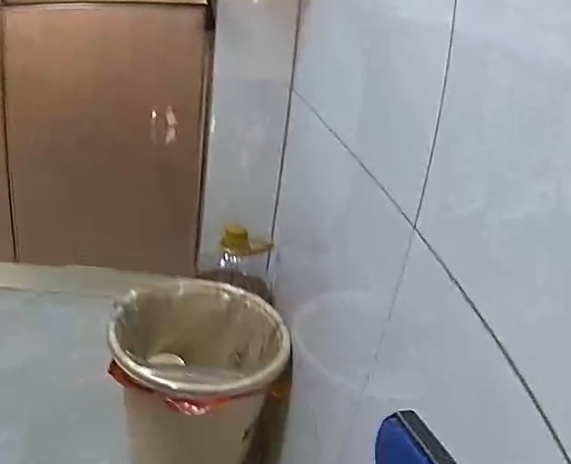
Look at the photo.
For this image, is the camera closer to the point at (x=415, y=153) or not, when compared with the point at (x=352, y=35)?
yes
For this photo, is the point at (x=554, y=94) or the point at (x=42, y=130) closer to the camera?
Should be the point at (x=554, y=94).
Where along the depth axis is the point at (x=202, y=132), counting from the camera, in cm?
110.0 cm from the camera.
